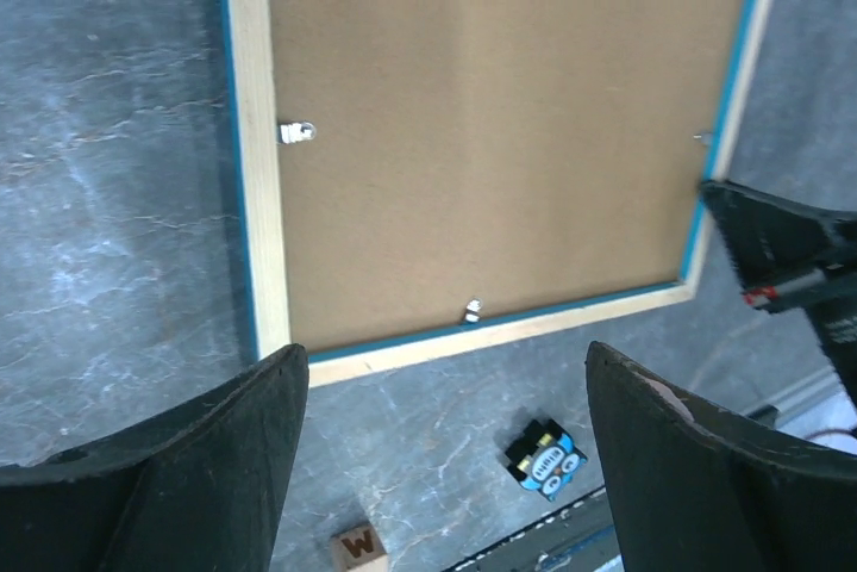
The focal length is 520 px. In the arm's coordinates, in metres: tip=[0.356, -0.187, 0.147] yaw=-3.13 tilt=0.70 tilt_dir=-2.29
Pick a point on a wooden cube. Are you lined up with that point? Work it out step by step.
Wooden cube: pixel (357, 548)
Going straight down, the gripper lands at: (321, 241)
Gap right in the image ≈ 0.003 m
Gap up in the image ≈ -0.210 m
Image right, in the arm's axes = (cos(yaw), sin(yaw)) = (cos(-3.13), sin(-3.13)) = (-1.000, -0.012)
Image up, in the arm's axes = (-sin(yaw), cos(yaw)) = (0.012, -1.000)
Move = gap right × image right + gap up × image up = 0.003 × (-1.000, -0.012) + (-0.210) × (0.012, -1.000) = (-0.006, 0.210) m
Target = tip + move = (0.356, -0.187) + (-0.006, 0.210) = (0.350, 0.023) m
Length of the move = √((-0.006)² + 0.210²) = 0.210 m
Lined up (within 0.02 m)? 0.210 ≥ 0.02, so no
